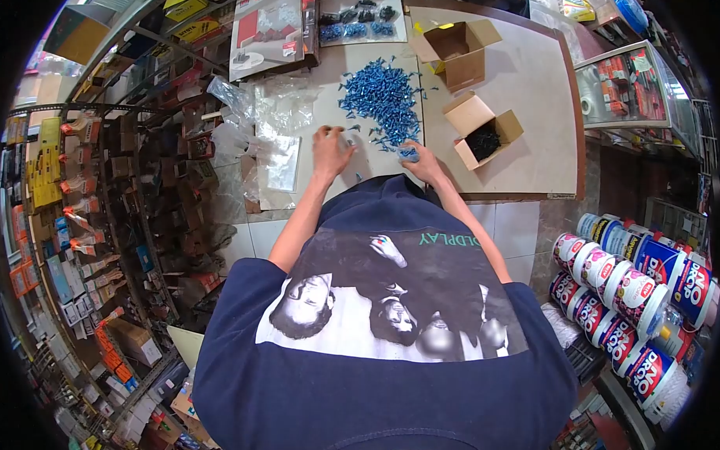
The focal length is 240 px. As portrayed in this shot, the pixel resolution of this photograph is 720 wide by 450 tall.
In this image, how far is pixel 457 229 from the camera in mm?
321

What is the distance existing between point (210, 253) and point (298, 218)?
1.505m

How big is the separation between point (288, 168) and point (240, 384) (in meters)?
0.576

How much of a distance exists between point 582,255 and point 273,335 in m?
1.836

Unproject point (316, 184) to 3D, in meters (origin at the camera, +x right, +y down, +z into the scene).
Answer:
(-0.091, -0.085, 0.492)

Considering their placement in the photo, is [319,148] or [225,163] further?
[225,163]

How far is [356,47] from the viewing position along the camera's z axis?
537 mm

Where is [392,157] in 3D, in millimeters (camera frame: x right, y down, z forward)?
(86, -177, 613)

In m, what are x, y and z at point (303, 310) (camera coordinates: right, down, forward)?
(-0.051, 0.077, 0.204)

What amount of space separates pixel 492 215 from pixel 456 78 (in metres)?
1.110

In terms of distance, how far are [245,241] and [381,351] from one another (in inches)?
61.89

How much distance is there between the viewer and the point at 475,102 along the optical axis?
1.658 ft

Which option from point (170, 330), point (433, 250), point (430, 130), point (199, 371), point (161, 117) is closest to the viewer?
point (199, 371)

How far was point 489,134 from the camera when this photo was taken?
1.770 feet

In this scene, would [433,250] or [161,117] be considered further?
[161,117]

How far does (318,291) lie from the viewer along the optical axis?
226mm

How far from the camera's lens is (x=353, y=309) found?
0.673ft

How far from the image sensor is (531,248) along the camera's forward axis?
4.634ft

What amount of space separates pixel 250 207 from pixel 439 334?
0.638m

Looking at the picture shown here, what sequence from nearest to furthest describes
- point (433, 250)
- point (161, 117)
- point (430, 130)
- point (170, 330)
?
point (433, 250) < point (430, 130) < point (170, 330) < point (161, 117)

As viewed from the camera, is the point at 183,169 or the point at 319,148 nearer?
the point at 319,148

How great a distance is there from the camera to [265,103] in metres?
0.570

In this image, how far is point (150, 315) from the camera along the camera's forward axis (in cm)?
120.7
